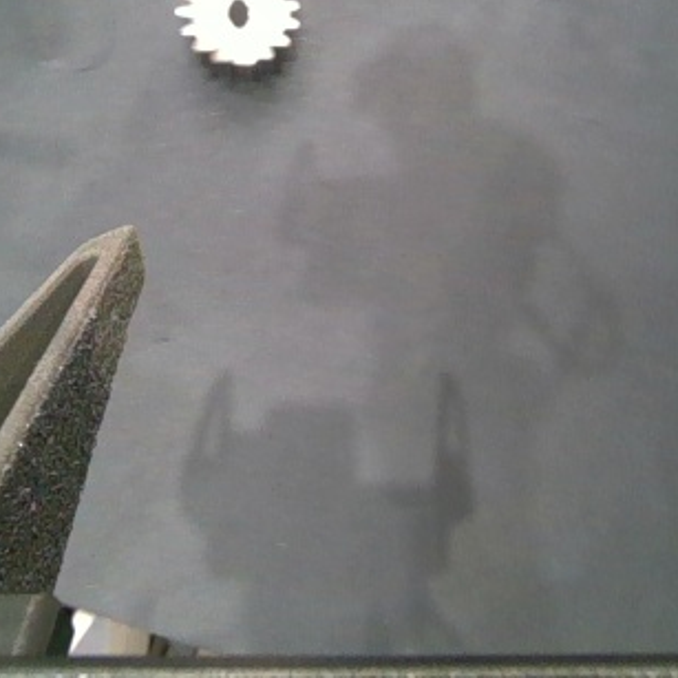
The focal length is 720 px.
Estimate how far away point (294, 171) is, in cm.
34.4
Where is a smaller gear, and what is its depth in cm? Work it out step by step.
Pixel: (237, 7)
Opposite edges: (179, 16), (294, 16)
Apparent size = 294 - 179 = 115 px
Physical size ~ 5.2 cm
Distance = focal length * physical size / apparent size = 720 * 5.2 / 115 = 32.6 cm
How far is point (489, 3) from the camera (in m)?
0.364
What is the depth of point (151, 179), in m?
0.338
